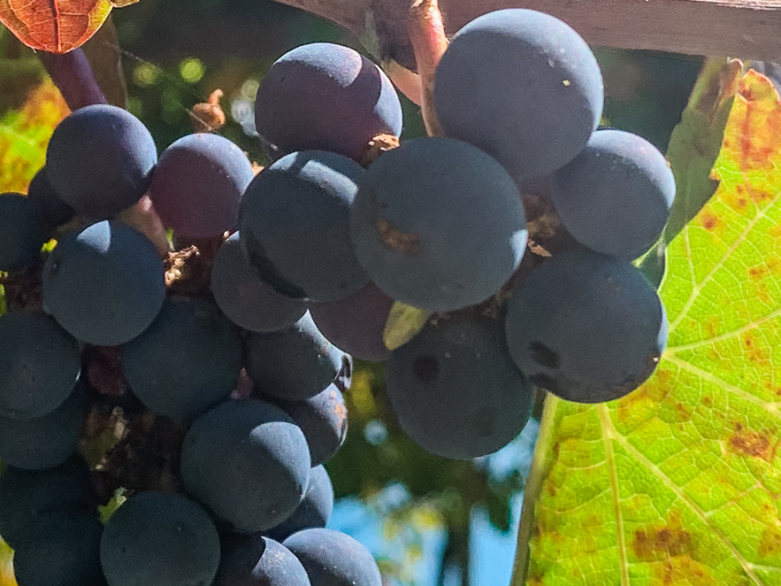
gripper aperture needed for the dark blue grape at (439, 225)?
1.4 cm

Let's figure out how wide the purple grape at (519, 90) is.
1.4 cm

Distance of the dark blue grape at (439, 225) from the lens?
17.2 cm

